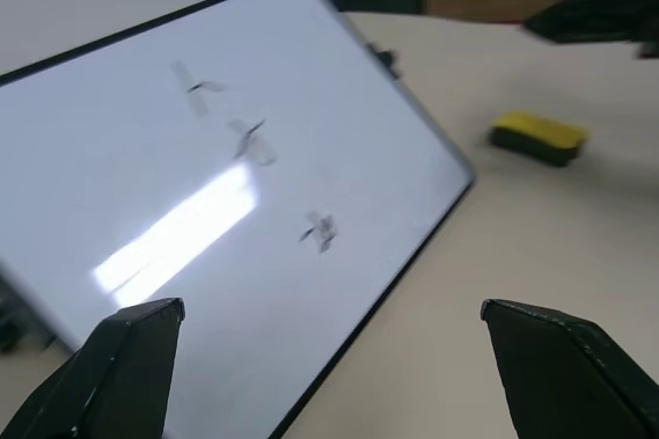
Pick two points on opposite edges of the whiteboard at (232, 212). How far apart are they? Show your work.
Real size ≈ 19.5 cm
Edges: (63, 54), (359, 330)
Apparent size = √((359 − 63)² + (330 − 54)²) = 405 px
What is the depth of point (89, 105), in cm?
20.6
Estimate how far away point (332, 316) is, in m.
0.229
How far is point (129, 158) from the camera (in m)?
0.205
